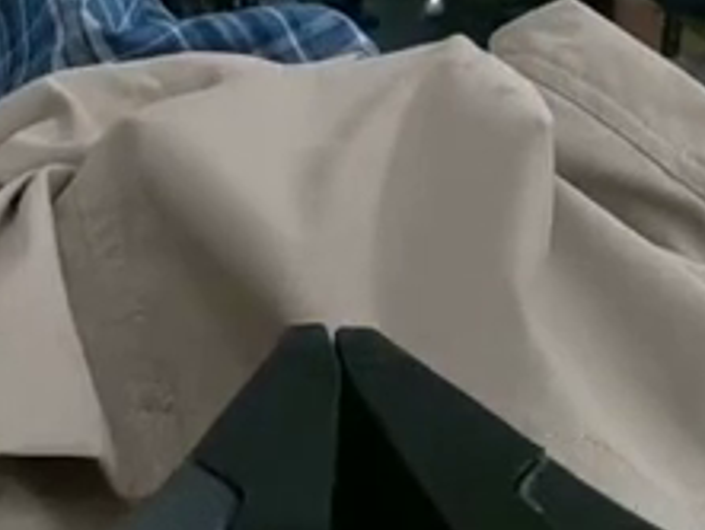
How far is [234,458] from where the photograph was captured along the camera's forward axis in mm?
75

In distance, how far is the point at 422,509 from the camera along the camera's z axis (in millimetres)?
74

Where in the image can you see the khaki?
[483, 257]

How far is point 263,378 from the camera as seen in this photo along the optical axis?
3.55 inches

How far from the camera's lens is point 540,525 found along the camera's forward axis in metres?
0.07
